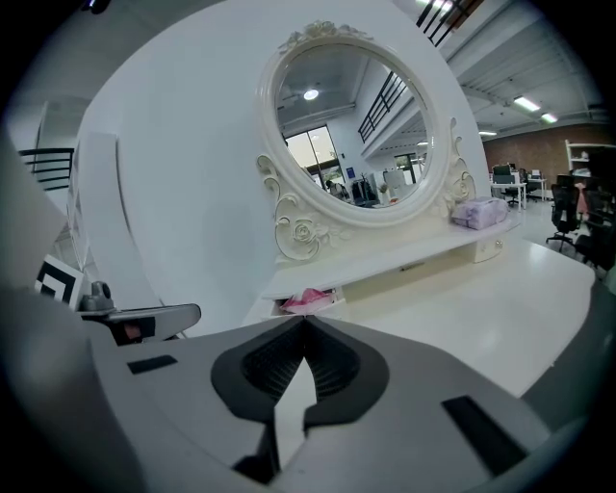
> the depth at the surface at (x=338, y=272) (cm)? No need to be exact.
Approximately 32 centimeters
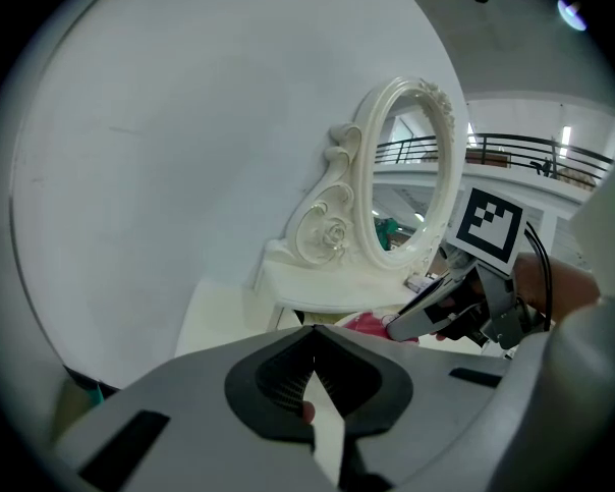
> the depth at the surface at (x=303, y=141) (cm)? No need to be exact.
Approximately 29 centimeters
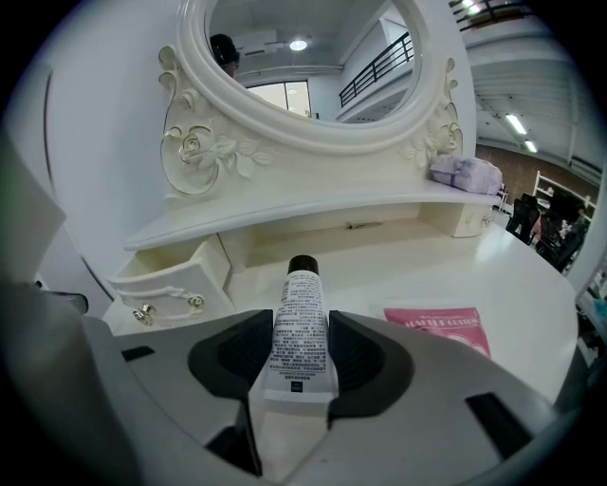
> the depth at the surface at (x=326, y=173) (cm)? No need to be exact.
Approximately 23 centimeters
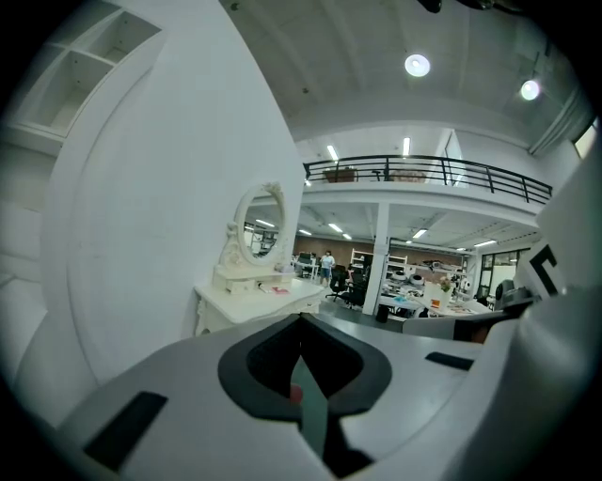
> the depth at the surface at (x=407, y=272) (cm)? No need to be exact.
Approximately 274 centimeters
